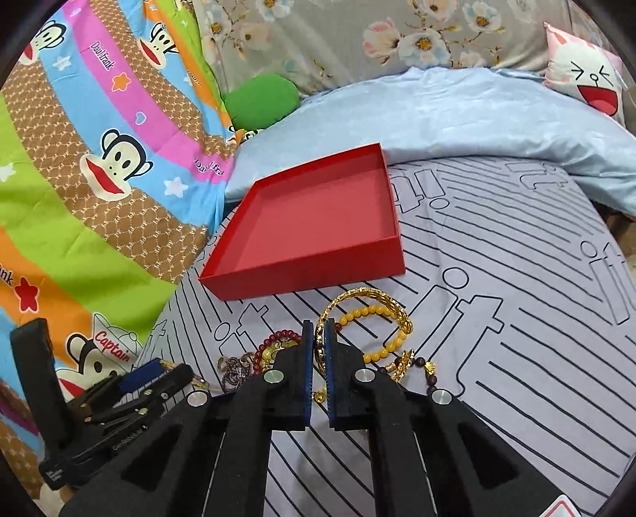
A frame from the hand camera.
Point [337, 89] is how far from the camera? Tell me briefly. Roughly 35.6 in.
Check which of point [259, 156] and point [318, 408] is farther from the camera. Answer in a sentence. Point [259, 156] is further.
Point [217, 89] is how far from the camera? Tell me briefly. Roughly 31.6 in.
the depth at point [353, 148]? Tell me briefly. 16.2 in from the camera.
